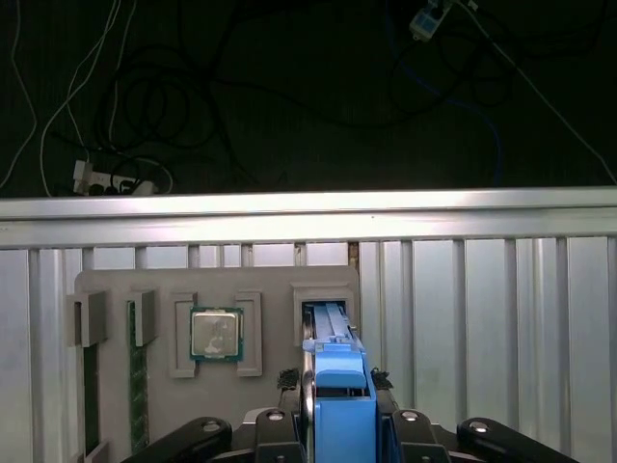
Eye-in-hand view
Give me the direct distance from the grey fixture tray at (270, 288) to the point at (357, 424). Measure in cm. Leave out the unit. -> 16.0
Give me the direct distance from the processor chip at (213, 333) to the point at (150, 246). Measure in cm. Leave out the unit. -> 8.1
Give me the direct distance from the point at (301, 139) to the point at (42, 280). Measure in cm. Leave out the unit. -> 88.2
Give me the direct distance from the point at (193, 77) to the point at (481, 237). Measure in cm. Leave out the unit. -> 102.6
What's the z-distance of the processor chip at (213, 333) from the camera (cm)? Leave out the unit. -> 26.1
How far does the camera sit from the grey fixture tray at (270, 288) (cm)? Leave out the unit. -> 27.4
